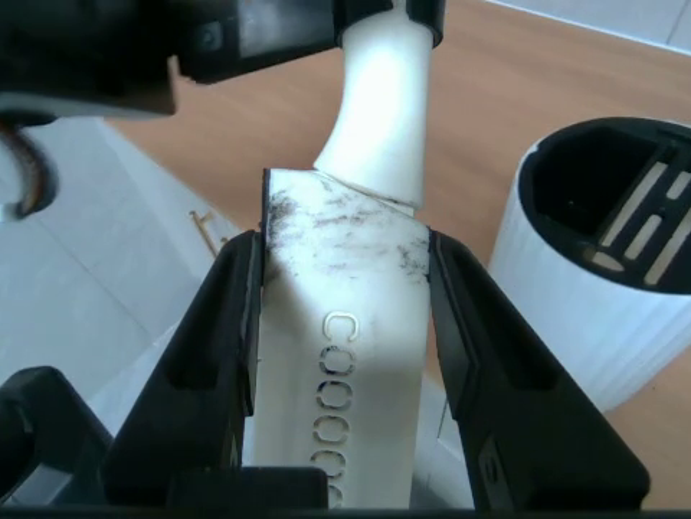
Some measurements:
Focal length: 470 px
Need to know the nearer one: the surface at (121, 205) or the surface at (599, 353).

The surface at (121, 205) and the surface at (599, 353) differ in depth, and the closer of them is the surface at (599, 353).

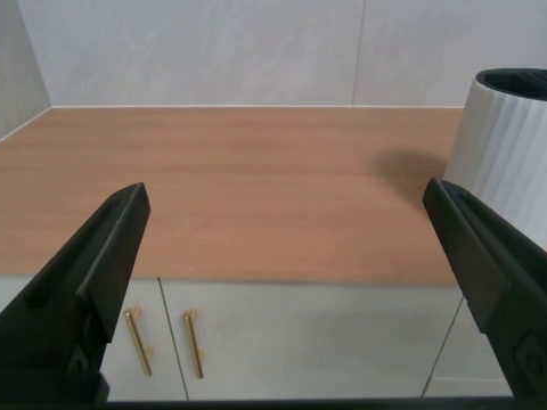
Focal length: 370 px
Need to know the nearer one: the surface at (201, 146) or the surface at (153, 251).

The surface at (201, 146) and the surface at (153, 251) differ in depth, and the closer of them is the surface at (153, 251).

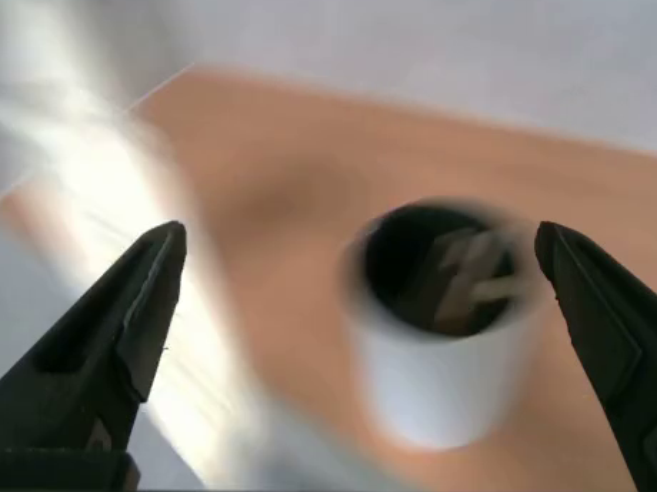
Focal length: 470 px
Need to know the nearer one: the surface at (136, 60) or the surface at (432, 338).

The surface at (136, 60) and the surface at (432, 338) differ in depth, and the closer of them is the surface at (432, 338).

